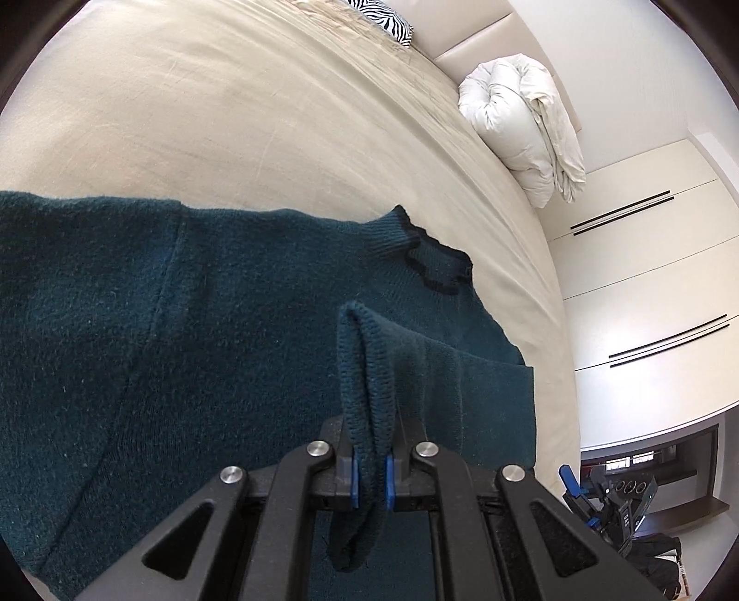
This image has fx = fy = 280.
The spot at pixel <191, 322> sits 0.094 m from the camera.
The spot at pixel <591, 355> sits 1.330 m from the camera.
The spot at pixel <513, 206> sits 0.716 m from the camera.
